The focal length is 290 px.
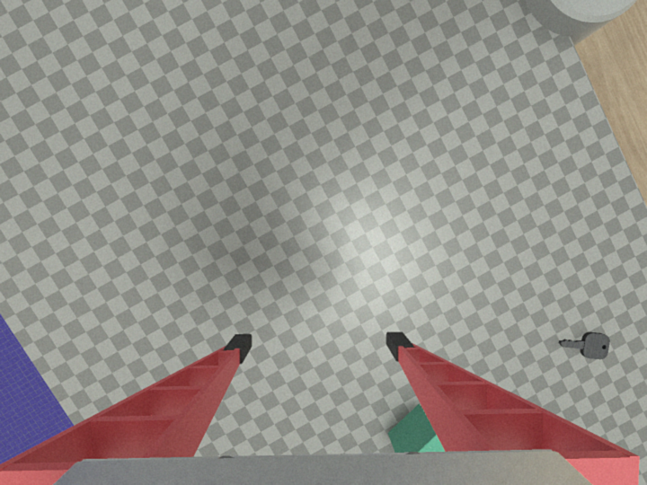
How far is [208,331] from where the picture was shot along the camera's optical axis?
24.2cm

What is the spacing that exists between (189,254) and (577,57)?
0.362m

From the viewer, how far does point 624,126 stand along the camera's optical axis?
21.46 inches

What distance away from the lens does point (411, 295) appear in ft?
0.815

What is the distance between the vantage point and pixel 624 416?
264mm

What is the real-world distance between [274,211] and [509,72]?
0.227m

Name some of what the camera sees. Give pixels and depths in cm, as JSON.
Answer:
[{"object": "key", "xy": [589, 345], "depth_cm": 25.5}]

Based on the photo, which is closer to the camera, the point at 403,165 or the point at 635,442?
the point at 403,165

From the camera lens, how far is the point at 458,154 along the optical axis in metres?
0.243

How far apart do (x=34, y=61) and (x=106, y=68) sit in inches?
2.11

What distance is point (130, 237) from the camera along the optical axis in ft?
0.771

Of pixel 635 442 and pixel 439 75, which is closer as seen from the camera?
pixel 439 75

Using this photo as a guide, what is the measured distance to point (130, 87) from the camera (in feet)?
0.748

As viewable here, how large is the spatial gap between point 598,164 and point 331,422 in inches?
12.58

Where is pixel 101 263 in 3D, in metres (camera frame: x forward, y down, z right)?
(0.235, 0.017, -0.180)

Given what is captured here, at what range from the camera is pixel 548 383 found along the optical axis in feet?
0.850

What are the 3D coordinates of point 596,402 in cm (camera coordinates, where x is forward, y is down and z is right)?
(26.2, 14.5, 24.6)
